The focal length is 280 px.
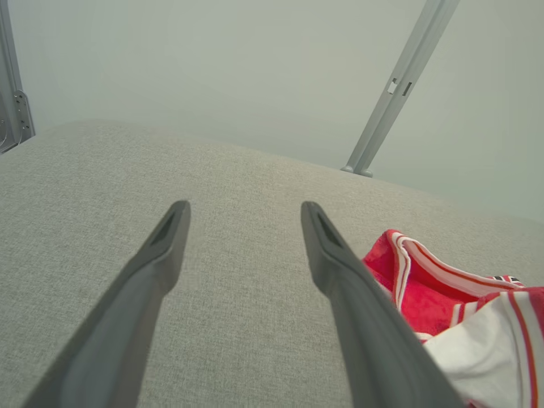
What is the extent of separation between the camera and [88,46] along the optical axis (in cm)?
57.8

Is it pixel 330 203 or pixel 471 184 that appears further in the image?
pixel 471 184

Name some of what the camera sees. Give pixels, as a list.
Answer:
- jersey [441, 284]

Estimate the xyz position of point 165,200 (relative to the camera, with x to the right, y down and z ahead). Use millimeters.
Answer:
(-119, -4, 299)

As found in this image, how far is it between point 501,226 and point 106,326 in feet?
2.00

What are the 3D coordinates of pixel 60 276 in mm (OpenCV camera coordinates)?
(-167, 59, 200)

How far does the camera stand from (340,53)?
0.63m

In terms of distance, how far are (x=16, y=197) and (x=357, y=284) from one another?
32.7 centimetres

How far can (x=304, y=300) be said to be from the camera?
10.01 inches

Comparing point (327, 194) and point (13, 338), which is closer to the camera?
point (13, 338)

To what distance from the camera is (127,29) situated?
0.56 metres

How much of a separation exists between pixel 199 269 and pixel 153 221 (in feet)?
0.24

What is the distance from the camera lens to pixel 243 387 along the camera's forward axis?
0.19 metres

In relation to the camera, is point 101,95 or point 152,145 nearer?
point 152,145

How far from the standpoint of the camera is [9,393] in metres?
0.14

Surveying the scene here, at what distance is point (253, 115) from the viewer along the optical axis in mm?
713

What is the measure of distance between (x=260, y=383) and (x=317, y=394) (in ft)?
0.13

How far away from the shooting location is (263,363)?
0.670 ft
